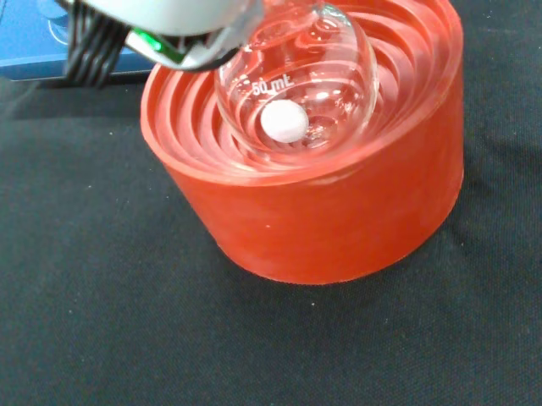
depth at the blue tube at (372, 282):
no blue tube in this image
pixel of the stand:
(339, 220)
